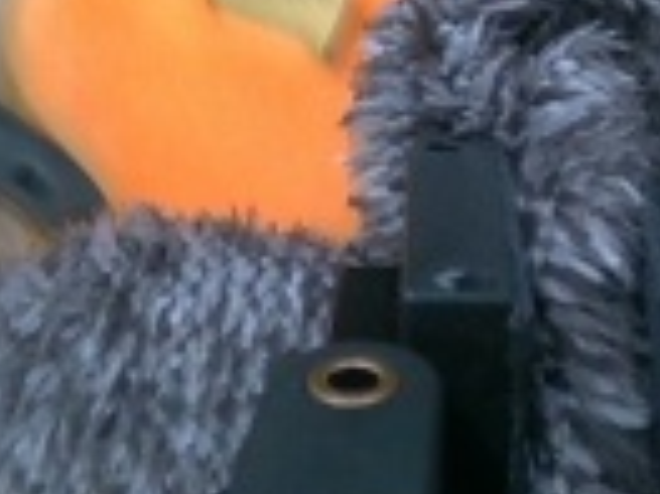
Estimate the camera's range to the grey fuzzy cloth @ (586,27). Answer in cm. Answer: 10.4 cm
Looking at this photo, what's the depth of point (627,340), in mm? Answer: 84 mm
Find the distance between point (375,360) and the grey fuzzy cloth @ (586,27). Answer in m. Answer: 0.048 m
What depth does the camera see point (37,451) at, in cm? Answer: 9.5 cm
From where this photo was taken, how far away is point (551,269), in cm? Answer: 8.7 cm
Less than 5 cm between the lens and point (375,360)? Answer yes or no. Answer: no
